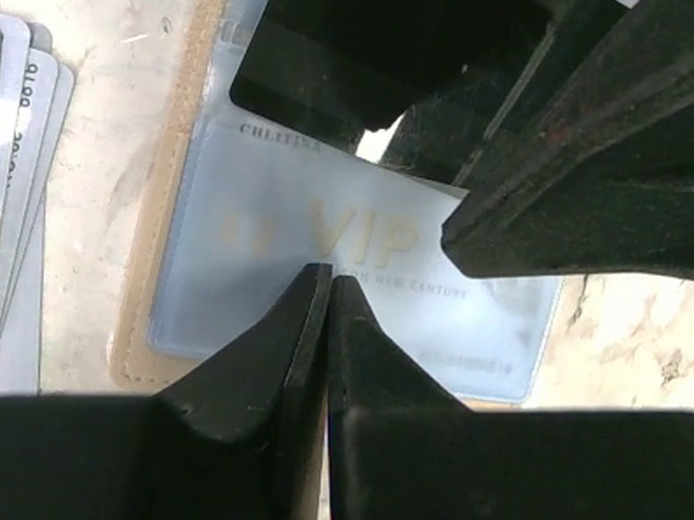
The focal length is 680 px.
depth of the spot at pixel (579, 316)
Approx. 19.0 cm.
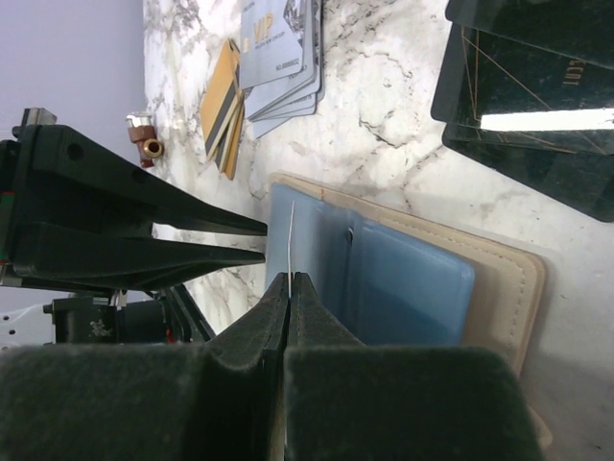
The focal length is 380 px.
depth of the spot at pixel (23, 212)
Approx. 15.5 cm.
